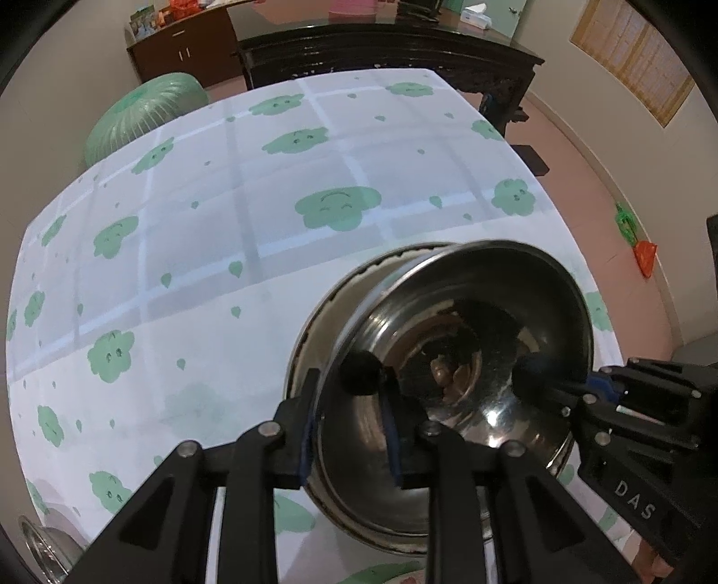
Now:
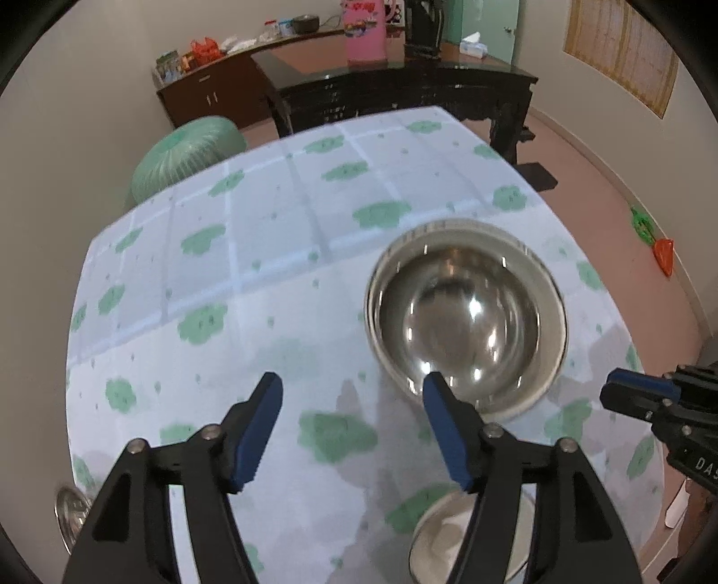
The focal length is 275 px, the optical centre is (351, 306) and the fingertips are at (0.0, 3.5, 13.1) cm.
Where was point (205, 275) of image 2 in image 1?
[113, 288]
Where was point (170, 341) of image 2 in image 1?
[83, 372]
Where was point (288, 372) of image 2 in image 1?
[203, 432]
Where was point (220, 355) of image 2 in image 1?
[130, 398]
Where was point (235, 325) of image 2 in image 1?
[142, 363]
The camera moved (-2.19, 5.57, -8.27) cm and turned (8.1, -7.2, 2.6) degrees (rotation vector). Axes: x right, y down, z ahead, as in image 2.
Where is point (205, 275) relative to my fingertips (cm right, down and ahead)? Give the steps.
Same point in image 1: (113, 288)
Lens distortion: large, but it mostly cancels out here
Corrected for the turn = (113, 288) rotated by (-8.1, 7.2, -2.6) degrees = (167, 336)
Disparity in y = 336 - 275 = 61 px
Pixels from centre = 336 - 306 = 30 px
Depth = (focal length * move down - pixels from centre * move ahead) / disparity = (275 * 5.57 - 30 * (-8.27)) / 61 = (1531.75 - (-248.1)) / 61 = 1779.85 / 61 = 29.2 cm
Right of the camera ~ -17.3 cm
Down from the camera ~ -3.7 cm
From the fingertips = (right, down, depth) - fingertips = (-17.3, -3.7, 29.2) - (0.0, 3.5, 13.1) = (-17.3, -7.2, 16.1) cm
Is that point where the fingertips would close? no
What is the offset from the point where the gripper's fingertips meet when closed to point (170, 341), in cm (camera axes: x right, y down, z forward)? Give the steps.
Same point in image 1: (83, 372)
Lens distortion: too large to triangulate
Estimated depth ~ 25.7 cm
Right of the camera ~ -20.2 cm
Down from the camera ~ 3.9 cm
From the fingertips = (right, down, depth) - fingertips = (-20.2, 3.9, 25.7) - (0.0, 3.5, 13.1) = (-20.2, 0.4, 12.6) cm
Is that point where the fingertips would close? no
